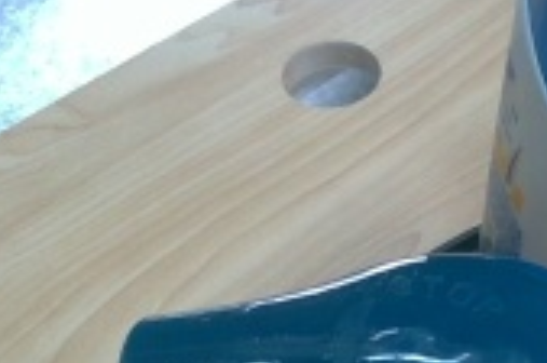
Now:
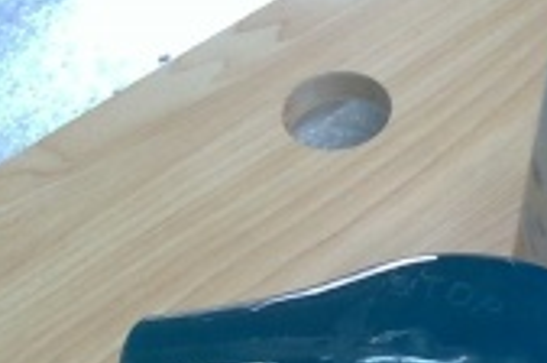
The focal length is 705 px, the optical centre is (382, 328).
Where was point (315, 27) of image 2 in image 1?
[310, 2]
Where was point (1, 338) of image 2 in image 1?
[31, 269]
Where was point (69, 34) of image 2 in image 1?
[54, 32]
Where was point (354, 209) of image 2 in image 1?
[349, 157]
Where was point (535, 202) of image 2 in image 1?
[510, 97]
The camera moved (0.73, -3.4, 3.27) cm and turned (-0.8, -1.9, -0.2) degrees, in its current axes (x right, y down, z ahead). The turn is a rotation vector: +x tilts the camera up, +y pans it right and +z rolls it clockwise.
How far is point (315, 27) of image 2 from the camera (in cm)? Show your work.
Match in image 1: (310, 2)
Lens distortion: small
Without the rotation = (310, 2) rotated by (0.8, 1.9, 0.2) degrees = (334, -9)
Shift in y = -9 − 27 = -36 px
Pixels from centre = -9 − 328 = -337 px
Depth = (focal length × move down − pixels from centre × move ahead) / shift = (705 × (-3.4) − (-337) × 3.27) / (-36) = (-2397 − (-1101.99)) / (-36) = -1295.01 / (-36) = 36.0 cm
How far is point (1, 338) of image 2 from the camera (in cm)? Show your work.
Match in image 1: (31, 269)
Lens distortion: small
Without the rotation = (31, 269) rotated by (0.8, 1.9, 0.2) degrees = (60, 259)
Shift in y = 259 − 338 = -79 px
Pixels from centre = 259 − 328 = -69 px
Depth = (focal length × move down − pixels from centre × move ahead) / shift = (705 × (-3.4) − (-69) × 3.27) / (-79) = (-2397 − (-225.63)) / (-79) = -2171.37 / (-79) = 27.5 cm
